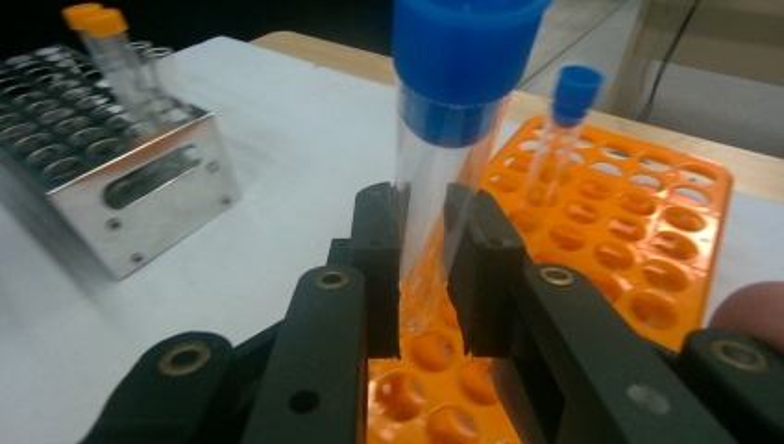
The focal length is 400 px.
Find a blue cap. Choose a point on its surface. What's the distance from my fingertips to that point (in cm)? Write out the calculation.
Where the fingertips would meet: at (423, 245), depth ≈ 11.2 cm
Blue cap: at (581, 78), depth ≈ 15.2 cm
Ahead = object depth − fingertip depth = 15.2 − 11.2 = 4.0 cm
Right of the fingertips ≈ 6.4 cm
Down from the fingertips ≈ -6.1 cm
Total distance = √(ahead² + right² + down²) = √(4.0² + 6.4² + (-6.1)²) = 9.7 cm
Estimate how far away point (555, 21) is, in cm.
253.8
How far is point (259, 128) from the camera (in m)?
0.387
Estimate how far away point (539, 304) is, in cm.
6.6
